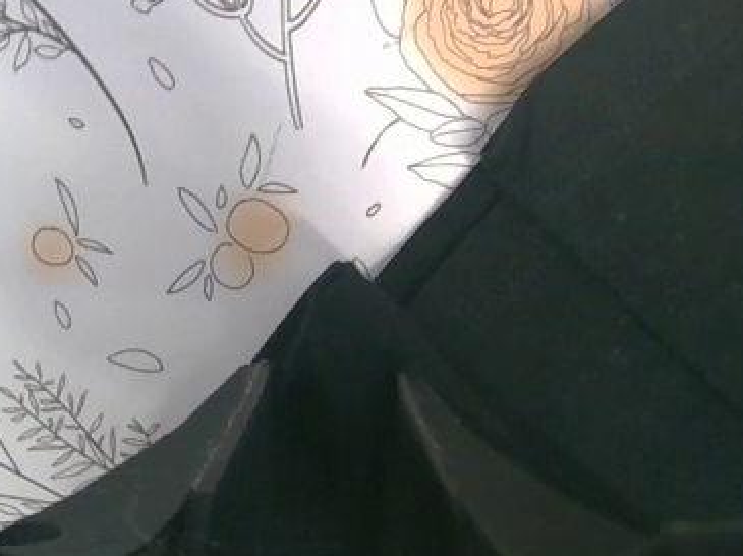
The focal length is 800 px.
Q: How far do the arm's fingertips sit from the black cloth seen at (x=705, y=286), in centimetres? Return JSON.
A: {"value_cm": 8.4}
